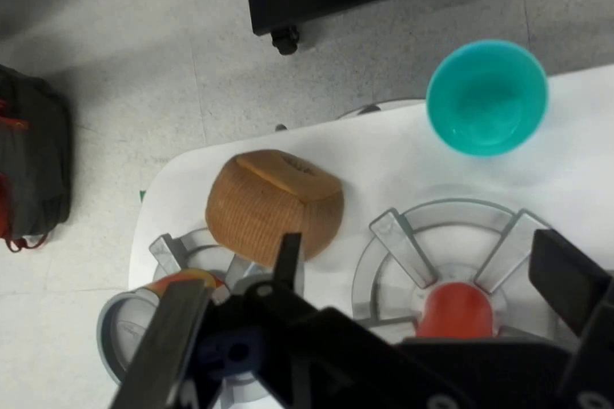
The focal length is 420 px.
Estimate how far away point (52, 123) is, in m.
0.913
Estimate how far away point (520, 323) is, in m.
0.238
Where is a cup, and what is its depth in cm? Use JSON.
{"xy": [486, 97], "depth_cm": 20.3}
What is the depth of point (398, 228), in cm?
24.3
